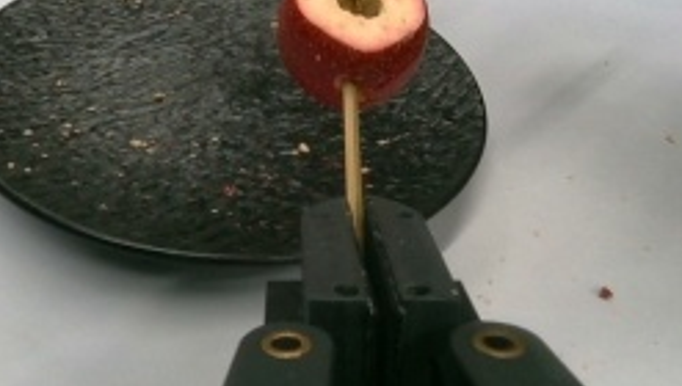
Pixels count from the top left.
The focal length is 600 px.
(1) Depth to the spot at (202, 62), please. Answer in cm. Reply in plain English.
Solution: It's about 26.7 cm away.
(2) please estimate depth for the spot at (346, 100)
Answer in cm. Reply in plain English.
Solution: 11.6 cm.
(3) What's the z-distance of the spot at (641, 271) from the camera in cm? Reply in plain English.
Solution: Close to 23.2 cm.
(4) Report the point-to-point distance between the spot at (346, 100) and the spot at (332, 161). Answer in cm. Reply in plain English.
Solution: 11.5 cm or so.
(5) Find the depth of the spot at (67, 246). Answer in cm. Reply in plain English.
Solution: Depth: 19.2 cm.
